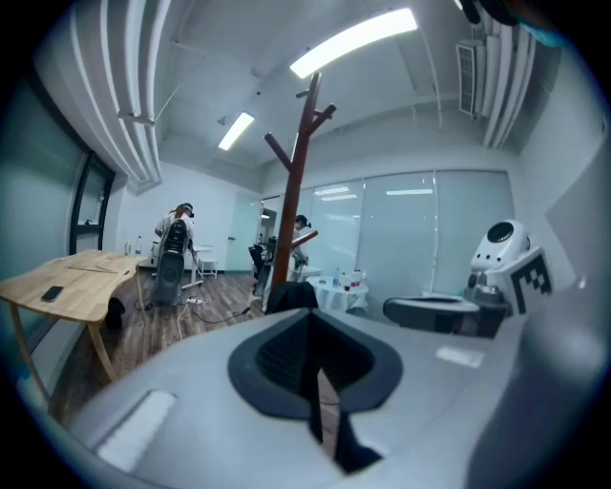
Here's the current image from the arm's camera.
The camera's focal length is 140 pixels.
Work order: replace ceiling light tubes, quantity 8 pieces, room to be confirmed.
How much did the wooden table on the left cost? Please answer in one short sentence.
I can't tell its price from the photo.
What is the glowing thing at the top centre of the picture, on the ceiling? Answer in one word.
Light
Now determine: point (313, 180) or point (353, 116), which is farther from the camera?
Point (313, 180), by depth.
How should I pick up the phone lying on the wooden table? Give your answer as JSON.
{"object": "phone", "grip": "hold it gently by its long edges", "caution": "avoid pressing on the screen or dropping it"}
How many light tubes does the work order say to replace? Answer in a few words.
8 pieces
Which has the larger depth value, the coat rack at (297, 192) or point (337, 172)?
That would be point (337, 172).
